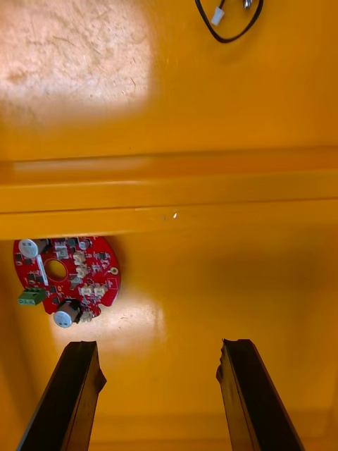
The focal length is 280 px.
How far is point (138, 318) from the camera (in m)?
0.245
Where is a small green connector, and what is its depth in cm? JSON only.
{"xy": [28, 297], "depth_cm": 22.2}
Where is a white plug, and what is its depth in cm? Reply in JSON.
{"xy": [218, 13], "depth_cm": 16.6}
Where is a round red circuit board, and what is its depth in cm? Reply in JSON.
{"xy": [91, 271], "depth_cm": 21.6}
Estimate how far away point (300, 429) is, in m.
0.291
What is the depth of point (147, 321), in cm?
24.6
